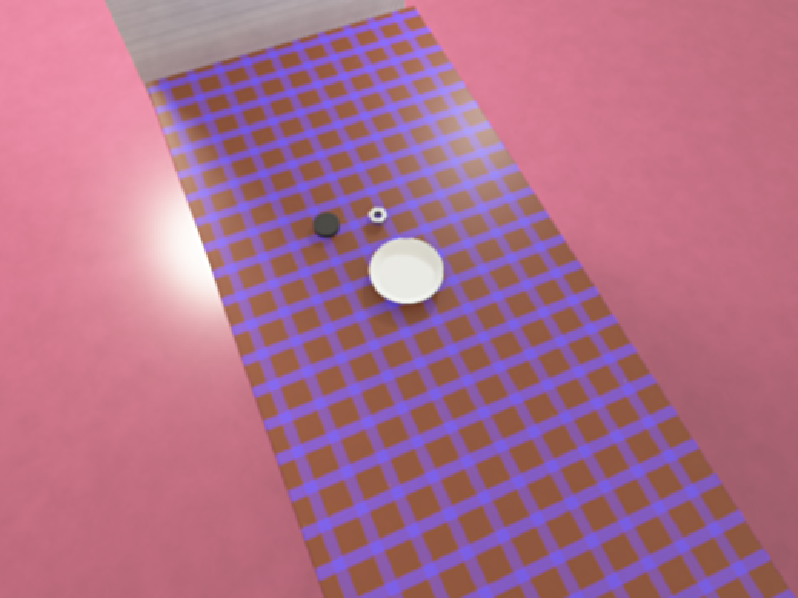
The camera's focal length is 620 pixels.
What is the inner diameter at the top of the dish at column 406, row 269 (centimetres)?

about 11.2 cm

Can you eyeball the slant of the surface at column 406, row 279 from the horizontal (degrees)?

about 0°

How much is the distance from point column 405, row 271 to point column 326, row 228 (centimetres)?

about 14.7 cm

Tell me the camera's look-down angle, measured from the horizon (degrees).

about 64°

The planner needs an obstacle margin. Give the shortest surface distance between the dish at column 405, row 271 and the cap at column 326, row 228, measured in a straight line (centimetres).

about 7.9 cm

